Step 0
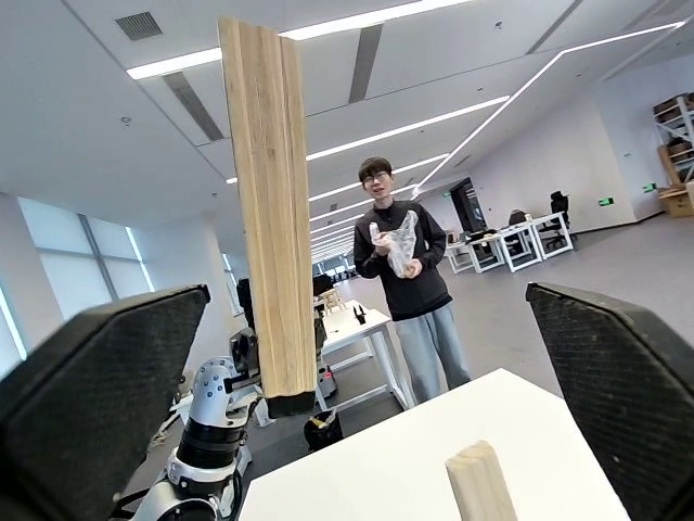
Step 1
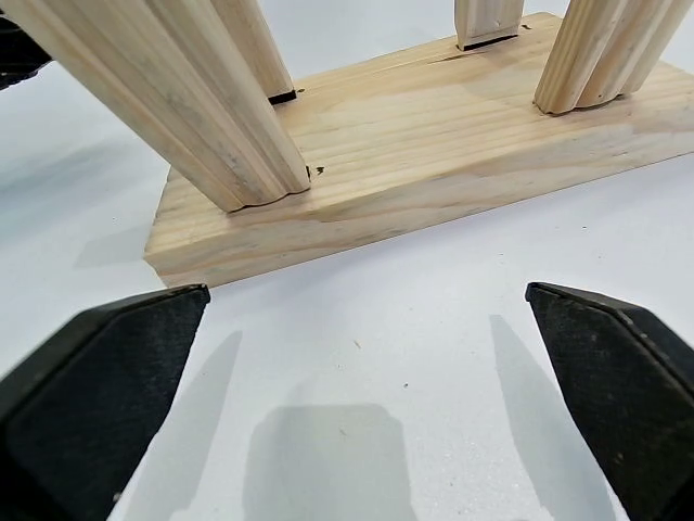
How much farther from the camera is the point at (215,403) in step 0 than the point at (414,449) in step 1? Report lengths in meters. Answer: 0.233 m
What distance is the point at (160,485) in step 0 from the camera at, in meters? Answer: 0.354 m
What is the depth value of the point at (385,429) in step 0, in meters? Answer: 0.827 m
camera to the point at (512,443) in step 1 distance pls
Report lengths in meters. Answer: 0.091 m
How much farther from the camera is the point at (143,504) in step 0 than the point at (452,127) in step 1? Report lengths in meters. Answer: 0.193 m
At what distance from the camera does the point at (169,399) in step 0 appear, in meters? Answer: 0.079 m
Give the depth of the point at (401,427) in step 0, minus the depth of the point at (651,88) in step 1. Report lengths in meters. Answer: 0.667 m
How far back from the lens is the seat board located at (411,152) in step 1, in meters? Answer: 0.140 m
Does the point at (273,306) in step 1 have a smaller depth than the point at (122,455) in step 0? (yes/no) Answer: No
